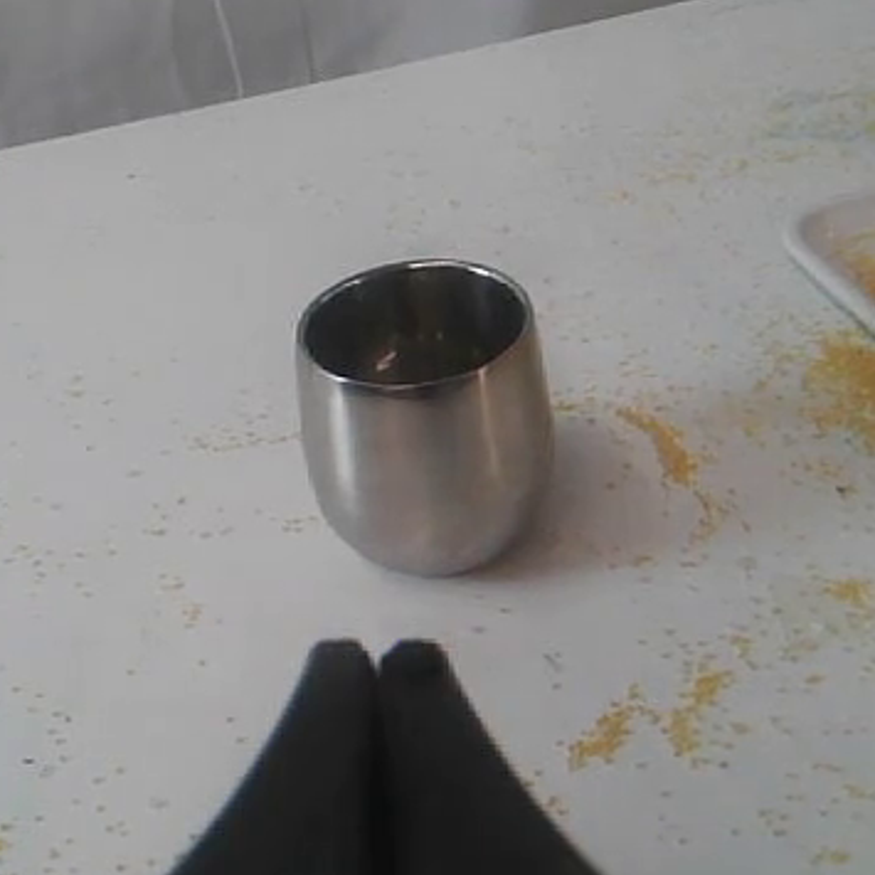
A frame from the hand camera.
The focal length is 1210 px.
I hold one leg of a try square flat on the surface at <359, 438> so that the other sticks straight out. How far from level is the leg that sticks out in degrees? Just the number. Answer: 3
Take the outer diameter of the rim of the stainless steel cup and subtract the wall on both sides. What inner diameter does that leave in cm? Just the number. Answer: 6.2
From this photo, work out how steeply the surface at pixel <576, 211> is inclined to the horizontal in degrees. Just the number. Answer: 0
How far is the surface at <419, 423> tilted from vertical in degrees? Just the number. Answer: 4
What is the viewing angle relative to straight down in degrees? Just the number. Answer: 53
